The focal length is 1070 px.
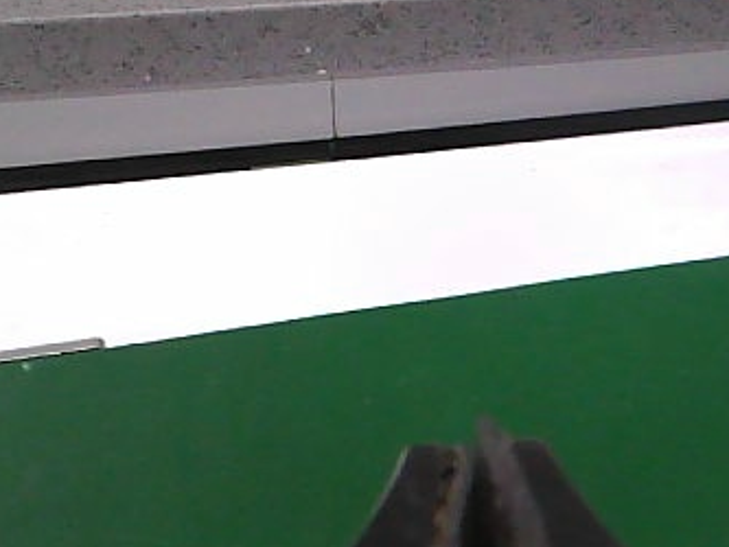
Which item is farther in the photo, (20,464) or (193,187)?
(193,187)

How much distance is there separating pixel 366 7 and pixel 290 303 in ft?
0.484

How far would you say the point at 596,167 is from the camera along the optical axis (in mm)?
576

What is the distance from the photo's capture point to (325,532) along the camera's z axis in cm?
33.2

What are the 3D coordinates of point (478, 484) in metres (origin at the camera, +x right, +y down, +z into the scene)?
(0.013, 0.023, 0.118)

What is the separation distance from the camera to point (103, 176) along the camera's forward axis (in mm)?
580

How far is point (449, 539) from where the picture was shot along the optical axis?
96mm

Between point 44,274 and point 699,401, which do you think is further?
point 44,274

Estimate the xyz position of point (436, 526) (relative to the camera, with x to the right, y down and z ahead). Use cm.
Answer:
(0.7, 2.3, 9.8)

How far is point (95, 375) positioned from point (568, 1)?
30.0cm

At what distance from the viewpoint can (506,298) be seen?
1.325ft

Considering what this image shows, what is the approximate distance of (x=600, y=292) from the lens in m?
0.406

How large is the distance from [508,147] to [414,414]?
263mm

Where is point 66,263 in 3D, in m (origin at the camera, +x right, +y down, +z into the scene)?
(-0.140, -0.005, 0.528)

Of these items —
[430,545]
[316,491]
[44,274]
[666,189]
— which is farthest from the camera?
[666,189]

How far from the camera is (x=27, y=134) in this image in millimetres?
557

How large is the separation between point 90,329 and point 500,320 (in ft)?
0.649

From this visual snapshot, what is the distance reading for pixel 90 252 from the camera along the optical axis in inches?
21.00

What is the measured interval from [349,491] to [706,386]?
131 mm

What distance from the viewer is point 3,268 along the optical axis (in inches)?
20.73

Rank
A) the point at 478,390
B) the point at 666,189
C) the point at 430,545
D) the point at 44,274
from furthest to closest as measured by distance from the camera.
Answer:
the point at 666,189, the point at 44,274, the point at 478,390, the point at 430,545

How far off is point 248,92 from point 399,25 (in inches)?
3.37

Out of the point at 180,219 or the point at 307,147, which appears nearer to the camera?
the point at 180,219
